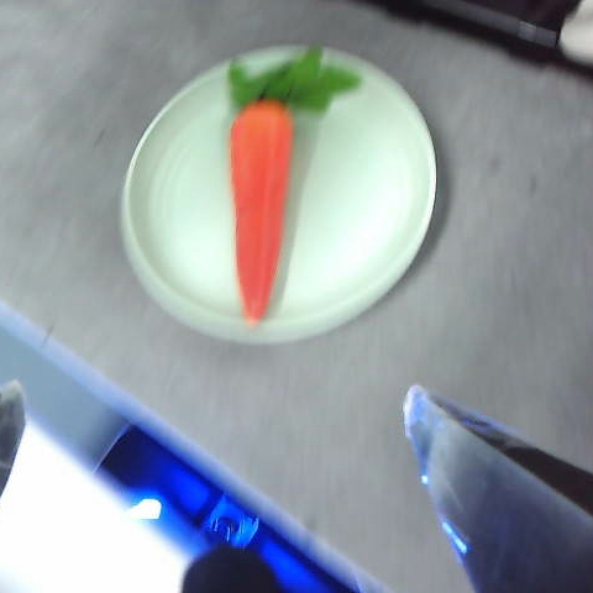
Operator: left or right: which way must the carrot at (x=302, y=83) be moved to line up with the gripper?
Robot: left
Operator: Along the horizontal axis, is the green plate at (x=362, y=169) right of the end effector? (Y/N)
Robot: Y
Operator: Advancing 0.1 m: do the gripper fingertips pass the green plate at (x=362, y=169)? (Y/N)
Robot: N
